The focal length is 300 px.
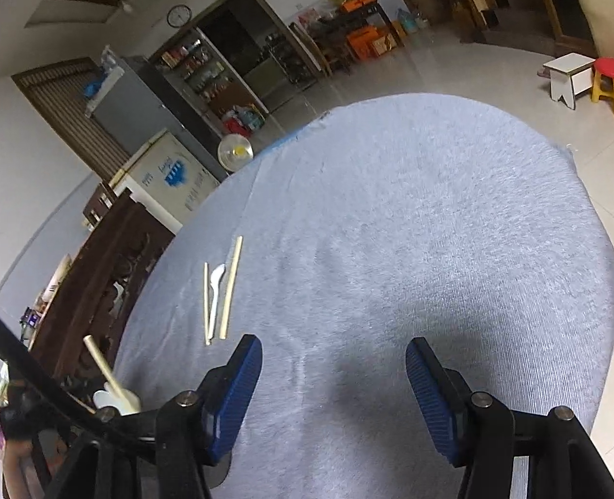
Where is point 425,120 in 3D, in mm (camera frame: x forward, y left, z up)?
(401, -177, 201)

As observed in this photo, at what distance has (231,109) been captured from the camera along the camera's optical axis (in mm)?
3863

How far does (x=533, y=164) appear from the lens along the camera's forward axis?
23.3 centimetres

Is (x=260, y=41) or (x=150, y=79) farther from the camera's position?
(x=260, y=41)

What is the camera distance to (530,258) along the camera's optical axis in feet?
0.611

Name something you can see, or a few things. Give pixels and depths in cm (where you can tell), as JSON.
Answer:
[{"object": "white stool", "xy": [568, 79]}, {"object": "chopstick", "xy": [105, 368], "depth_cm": 18.2}, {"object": "metal utensil cup", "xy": [218, 471]}, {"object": "small fan", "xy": [235, 152], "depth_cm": 252.3}, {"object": "spoon", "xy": [119, 400], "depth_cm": 19.1}]

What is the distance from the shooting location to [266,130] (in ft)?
11.654

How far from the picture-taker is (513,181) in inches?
9.38

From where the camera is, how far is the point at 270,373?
0.276m

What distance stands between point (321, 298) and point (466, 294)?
14.5 centimetres

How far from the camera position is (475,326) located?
18.7 centimetres

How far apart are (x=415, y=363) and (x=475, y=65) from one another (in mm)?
2557

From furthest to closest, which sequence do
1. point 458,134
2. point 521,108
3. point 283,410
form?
point 521,108 → point 458,134 → point 283,410

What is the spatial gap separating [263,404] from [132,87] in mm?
3020

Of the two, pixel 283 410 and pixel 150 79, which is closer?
pixel 283 410

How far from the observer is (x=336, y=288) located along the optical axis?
0.296m

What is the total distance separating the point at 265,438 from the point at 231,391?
7.83 inches

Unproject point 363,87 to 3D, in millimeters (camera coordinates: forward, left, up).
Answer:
(2643, -538, 1640)
